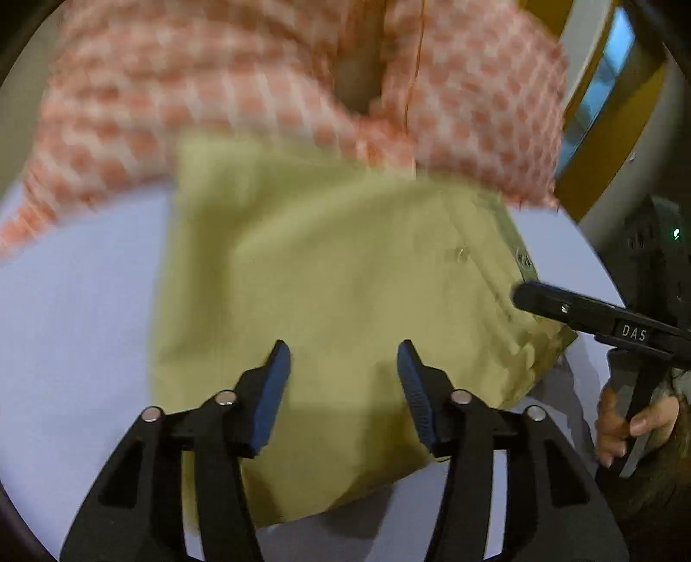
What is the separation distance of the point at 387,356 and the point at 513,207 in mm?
368

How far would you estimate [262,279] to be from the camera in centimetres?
14.4

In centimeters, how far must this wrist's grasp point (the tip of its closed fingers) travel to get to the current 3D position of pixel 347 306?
2.9

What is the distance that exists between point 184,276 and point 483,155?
1.187 ft

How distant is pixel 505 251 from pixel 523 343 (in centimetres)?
10.3

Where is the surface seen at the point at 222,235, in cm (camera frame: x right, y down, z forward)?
(-7.1, -2.8, 14.0)

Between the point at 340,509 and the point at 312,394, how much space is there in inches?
2.63

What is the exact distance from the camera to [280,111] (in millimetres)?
214

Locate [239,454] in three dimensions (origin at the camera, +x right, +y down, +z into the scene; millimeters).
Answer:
(-31, 50, 62)

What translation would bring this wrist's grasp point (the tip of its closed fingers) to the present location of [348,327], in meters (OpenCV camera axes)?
(0.002, -0.011, 0.014)

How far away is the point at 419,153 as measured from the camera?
29.8cm

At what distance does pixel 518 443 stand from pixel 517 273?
0.672 feet

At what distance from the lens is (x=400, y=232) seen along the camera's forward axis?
0.651 ft

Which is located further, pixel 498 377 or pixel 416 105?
pixel 416 105

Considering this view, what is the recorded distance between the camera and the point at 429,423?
73 mm

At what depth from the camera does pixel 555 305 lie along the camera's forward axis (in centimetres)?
13.0

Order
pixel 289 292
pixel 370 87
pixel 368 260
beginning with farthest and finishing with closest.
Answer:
1. pixel 370 87
2. pixel 368 260
3. pixel 289 292

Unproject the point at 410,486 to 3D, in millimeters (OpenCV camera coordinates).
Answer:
(37, 114, 114)

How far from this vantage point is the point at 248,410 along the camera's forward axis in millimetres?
73

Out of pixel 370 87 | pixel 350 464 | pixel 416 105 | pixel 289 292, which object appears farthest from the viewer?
pixel 370 87

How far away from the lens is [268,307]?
138mm

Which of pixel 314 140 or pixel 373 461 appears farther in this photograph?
pixel 314 140

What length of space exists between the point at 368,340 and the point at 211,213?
0.115 m

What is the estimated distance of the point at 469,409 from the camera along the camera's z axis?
69mm

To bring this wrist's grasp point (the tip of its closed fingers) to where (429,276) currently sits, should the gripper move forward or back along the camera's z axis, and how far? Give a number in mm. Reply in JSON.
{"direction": "forward", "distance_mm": 52}

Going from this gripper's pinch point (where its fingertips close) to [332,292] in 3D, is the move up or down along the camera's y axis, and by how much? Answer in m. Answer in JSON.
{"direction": "up", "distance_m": 0.030}

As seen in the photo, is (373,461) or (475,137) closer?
(373,461)
